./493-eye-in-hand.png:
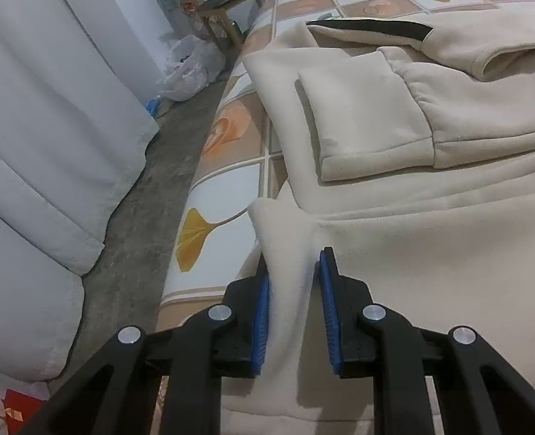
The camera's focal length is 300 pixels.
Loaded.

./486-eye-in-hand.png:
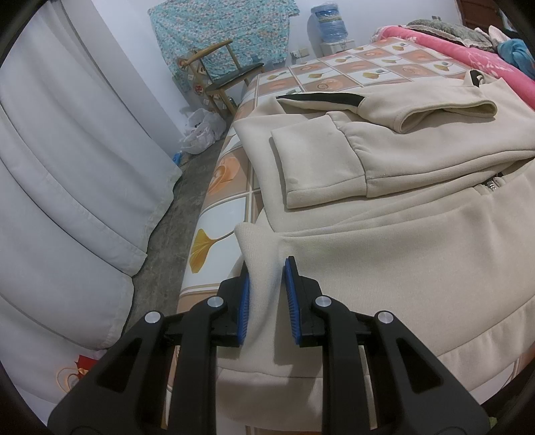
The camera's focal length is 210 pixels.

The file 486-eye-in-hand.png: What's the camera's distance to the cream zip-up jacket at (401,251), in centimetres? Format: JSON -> {"value_cm": 10.4}
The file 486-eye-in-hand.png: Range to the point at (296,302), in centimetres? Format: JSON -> {"value_cm": 7.7}
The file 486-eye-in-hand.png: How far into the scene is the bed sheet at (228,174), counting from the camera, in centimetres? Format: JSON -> {"value_cm": 24.3}
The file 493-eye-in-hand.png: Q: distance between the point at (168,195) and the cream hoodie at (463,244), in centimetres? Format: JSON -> {"value_cm": 108.0}
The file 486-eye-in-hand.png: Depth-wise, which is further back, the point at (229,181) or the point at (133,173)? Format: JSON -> {"value": "point at (133,173)"}
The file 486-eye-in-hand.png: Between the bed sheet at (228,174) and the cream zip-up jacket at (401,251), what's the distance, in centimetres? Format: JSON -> {"value_cm": 20.3}
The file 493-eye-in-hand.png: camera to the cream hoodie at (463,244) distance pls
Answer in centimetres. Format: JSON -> {"value_cm": 10.7}
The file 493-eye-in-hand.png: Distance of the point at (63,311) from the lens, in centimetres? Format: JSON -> {"value_cm": 85.6}
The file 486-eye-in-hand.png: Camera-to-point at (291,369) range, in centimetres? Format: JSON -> {"value_cm": 8.8}
